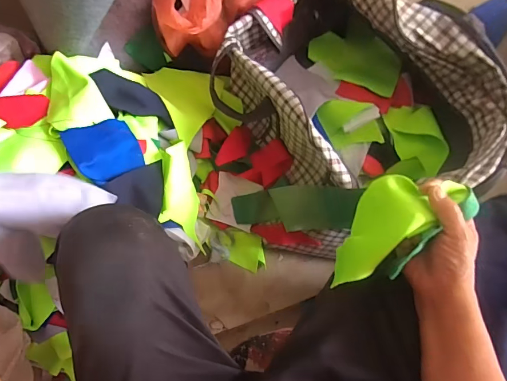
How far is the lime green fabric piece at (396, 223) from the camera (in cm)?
42.9
